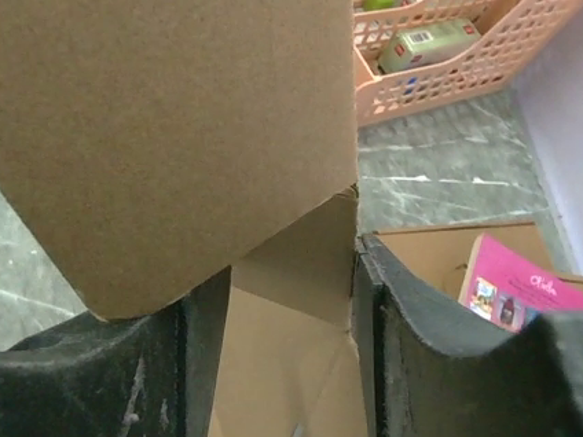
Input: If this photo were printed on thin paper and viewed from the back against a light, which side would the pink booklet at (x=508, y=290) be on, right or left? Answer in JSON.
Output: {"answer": "left"}
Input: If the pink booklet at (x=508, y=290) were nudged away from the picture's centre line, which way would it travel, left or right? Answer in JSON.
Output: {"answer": "right"}
